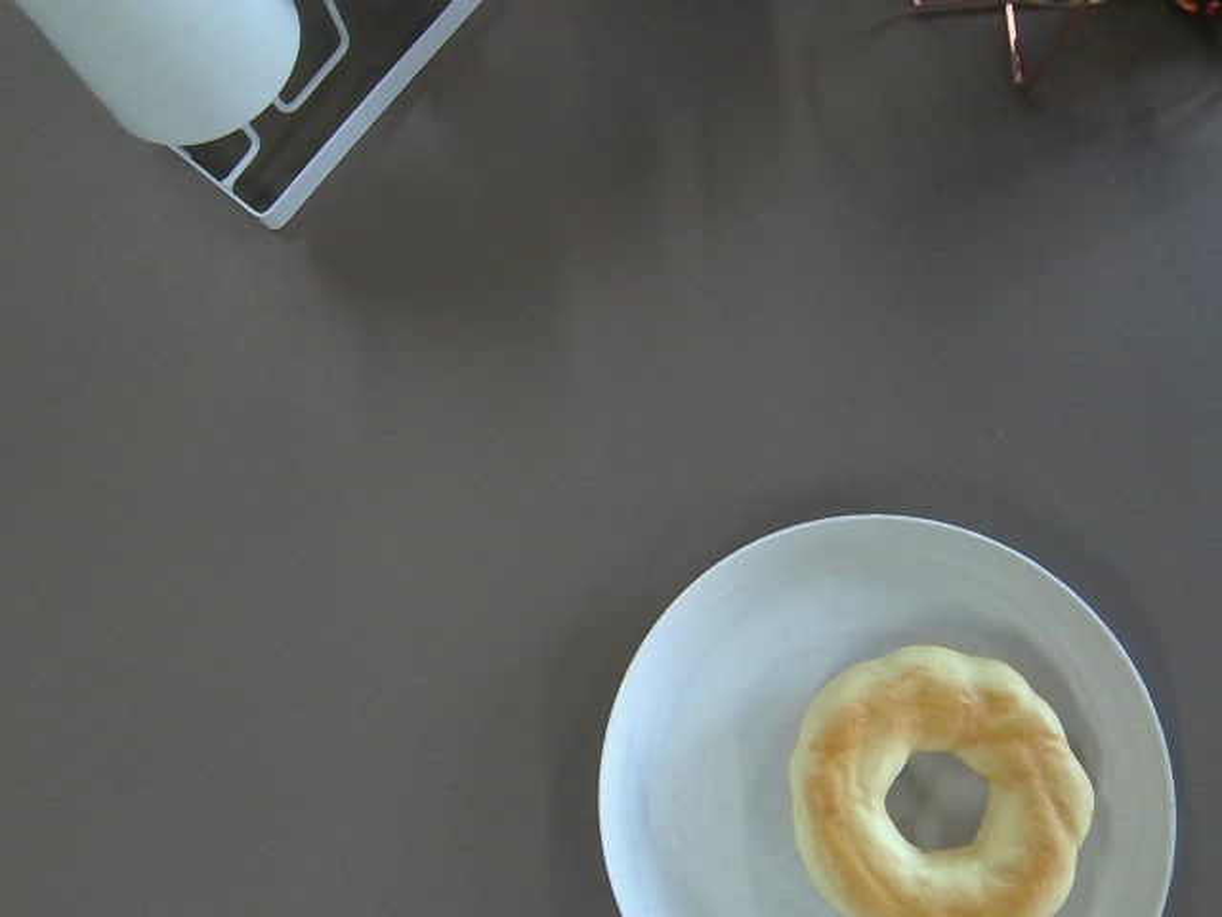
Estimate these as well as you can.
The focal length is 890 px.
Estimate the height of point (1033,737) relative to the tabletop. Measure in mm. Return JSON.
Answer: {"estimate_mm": 29}
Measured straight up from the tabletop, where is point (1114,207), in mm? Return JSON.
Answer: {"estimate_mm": 0}
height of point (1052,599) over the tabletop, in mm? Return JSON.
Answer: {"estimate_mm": 19}
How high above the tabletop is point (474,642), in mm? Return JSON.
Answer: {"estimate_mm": 0}
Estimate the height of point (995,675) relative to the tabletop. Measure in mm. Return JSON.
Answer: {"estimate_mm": 25}
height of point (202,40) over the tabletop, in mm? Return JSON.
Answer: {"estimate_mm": 107}
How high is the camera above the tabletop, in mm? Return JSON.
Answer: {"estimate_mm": 342}
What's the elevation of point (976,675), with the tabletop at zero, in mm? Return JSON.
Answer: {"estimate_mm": 26}
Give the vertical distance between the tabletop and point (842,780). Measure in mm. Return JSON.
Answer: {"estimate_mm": 29}
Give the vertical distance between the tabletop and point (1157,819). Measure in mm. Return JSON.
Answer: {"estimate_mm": 18}
